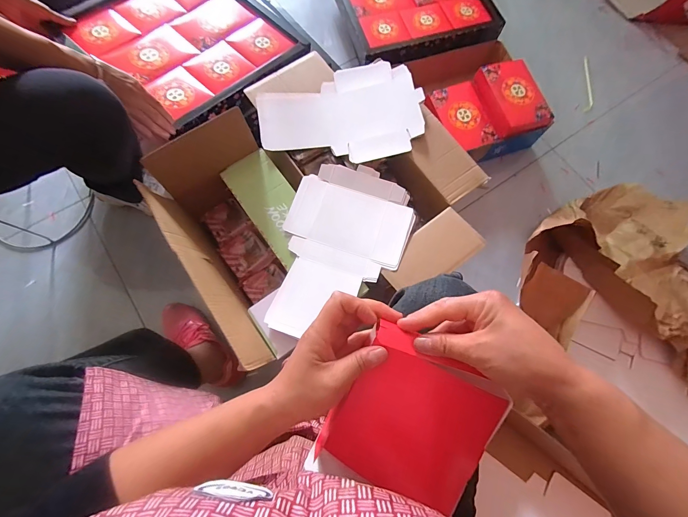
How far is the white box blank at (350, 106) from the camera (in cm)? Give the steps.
Opposite edges: (261, 140), (424, 98)
Actual span ≈ 36.7 cm
Apparent span = √((424 - 261)² + (140 - 98)²) = 168 px
Focal length ≈ 310 px
Distance from the camera = focal length · actual span / apparent span = 310 · 36.7 / 168 = 67.7 cm
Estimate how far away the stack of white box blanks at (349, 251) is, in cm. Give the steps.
Opposite edges: (360, 169), (296, 337)
Actual span ≈ 35.0 cm
Apparent span = √((360 - 296)² + (337 - 169)²) = 180 px
Distance from the camera = focal length · actual span / apparent span = 310 · 35.0 / 180 = 60.3 cm
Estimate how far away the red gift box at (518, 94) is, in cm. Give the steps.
Opposite edges: (493, 63), (527, 132)
Actual span ≈ 20.6 cm
Apparent span = √((527 - 493)² + (132 - 63)²) = 77 px
Distance from the camera = focal length · actual span / apparent span = 310 · 20.6 / 77 = 82.9 cm
